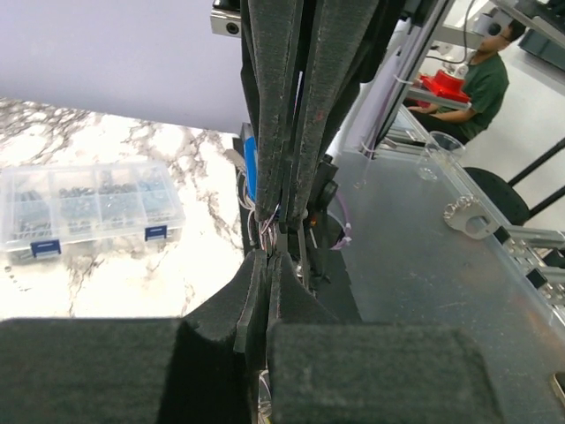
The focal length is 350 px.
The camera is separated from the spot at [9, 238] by 37.3 centimeters.
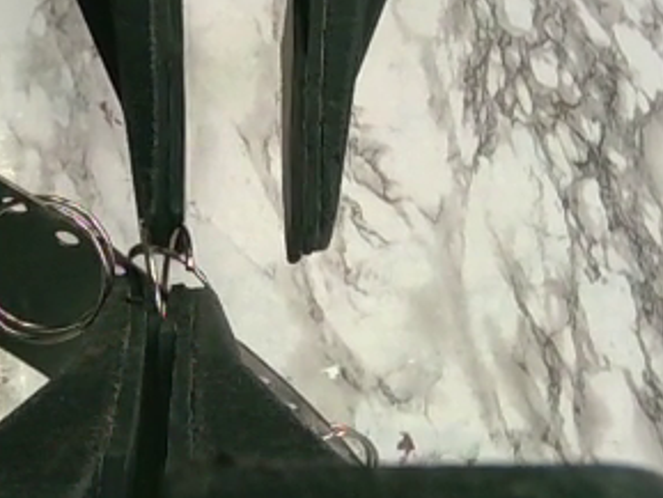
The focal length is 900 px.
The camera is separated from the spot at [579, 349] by 49.4 centimeters.
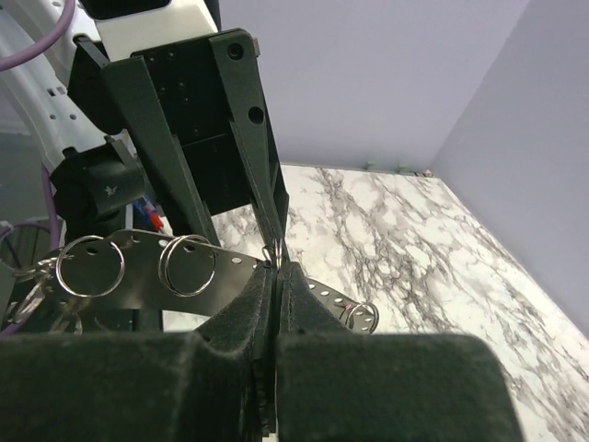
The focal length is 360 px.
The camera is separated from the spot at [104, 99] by 28.8 centimeters.
